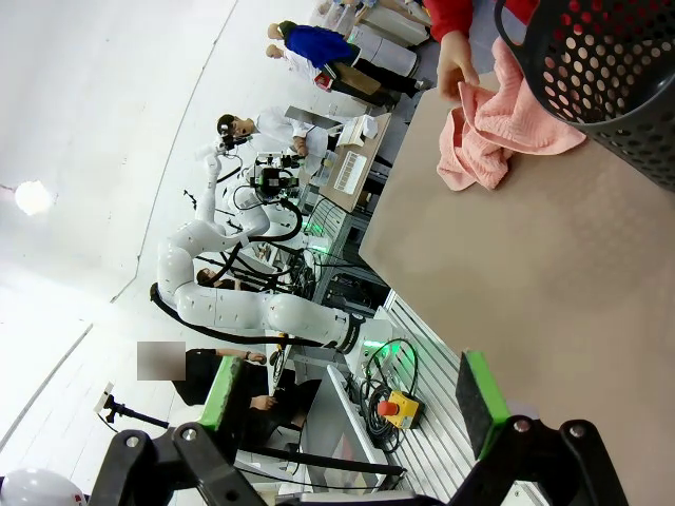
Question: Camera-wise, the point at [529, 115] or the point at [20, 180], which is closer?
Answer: the point at [529, 115]

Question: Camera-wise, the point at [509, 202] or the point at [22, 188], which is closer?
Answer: the point at [509, 202]

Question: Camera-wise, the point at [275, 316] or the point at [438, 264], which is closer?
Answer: the point at [438, 264]

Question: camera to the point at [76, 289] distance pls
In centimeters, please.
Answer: 373.0 centimetres

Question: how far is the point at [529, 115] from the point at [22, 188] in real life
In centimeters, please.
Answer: 462.2 centimetres

